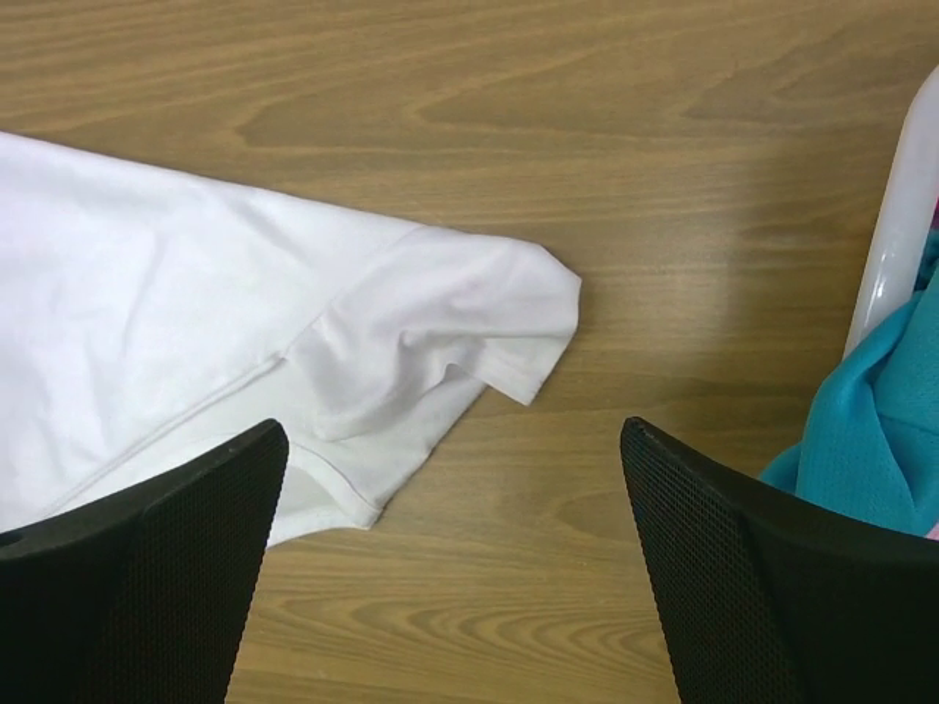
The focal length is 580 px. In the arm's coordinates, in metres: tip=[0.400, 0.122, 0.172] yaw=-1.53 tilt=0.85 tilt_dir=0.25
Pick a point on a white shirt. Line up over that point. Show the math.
White shirt: at (181, 308)
Where the gripper would land: (528, 380)
Error right in the picture ~ -0.208 m
Error up in the picture ~ 0.042 m
Picture right, in the arm's axes = (cos(yaw), sin(yaw)) = (cos(-1.53), sin(-1.53)) = (0.041, -0.999)
Picture up, in the arm's axes = (-sin(yaw), cos(yaw)) = (0.999, 0.041)
Move = error right * picture right + error up * picture up = -0.208 * (0.041, -0.999) + 0.042 * (0.999, 0.041) = (0.033, 0.210) m
New position = tip + move = (0.400, 0.122) + (0.033, 0.210) = (0.433, 0.332) m
Distance to move = sqrt(0.033**2 + 0.210**2) = 0.213 m
Lined up already (within 0.02 m)? 0.213 >= 0.02, so no
